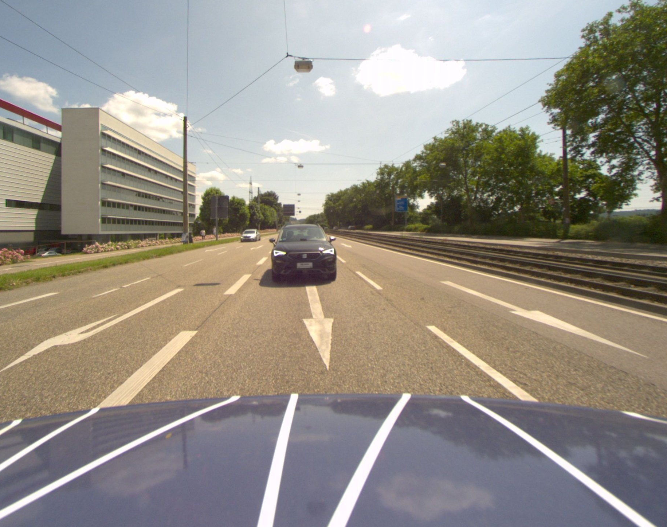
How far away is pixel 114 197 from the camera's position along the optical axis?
6341 cm

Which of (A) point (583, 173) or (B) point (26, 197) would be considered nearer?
(A) point (583, 173)

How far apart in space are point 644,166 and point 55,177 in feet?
315

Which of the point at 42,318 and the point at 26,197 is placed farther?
the point at 26,197

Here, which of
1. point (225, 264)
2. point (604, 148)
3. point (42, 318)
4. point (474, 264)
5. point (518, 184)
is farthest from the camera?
point (518, 184)

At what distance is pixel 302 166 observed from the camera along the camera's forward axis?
120 feet

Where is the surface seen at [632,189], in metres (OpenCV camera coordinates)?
(24.05, -6.28, 29.82)

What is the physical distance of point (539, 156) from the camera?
1623 inches

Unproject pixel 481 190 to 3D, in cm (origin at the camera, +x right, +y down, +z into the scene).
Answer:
(1912, -985, 4594)

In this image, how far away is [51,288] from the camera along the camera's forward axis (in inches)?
370

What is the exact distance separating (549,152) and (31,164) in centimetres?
8964

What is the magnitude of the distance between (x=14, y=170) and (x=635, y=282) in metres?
86.1

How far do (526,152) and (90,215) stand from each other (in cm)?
7193

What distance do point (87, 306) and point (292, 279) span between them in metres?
5.42

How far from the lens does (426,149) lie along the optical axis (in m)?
59.9

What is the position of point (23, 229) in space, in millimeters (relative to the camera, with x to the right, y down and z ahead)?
(-62776, -6660, 59420)

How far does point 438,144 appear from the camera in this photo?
49.5 metres

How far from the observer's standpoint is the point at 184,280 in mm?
10719

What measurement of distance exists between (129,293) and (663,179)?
3518 cm

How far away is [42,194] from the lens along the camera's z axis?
6334 cm

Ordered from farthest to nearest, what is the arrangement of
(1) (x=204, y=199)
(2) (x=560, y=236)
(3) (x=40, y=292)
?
(1) (x=204, y=199), (2) (x=560, y=236), (3) (x=40, y=292)

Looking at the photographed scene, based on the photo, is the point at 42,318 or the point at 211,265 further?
the point at 211,265

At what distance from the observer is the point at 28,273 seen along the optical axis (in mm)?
11083
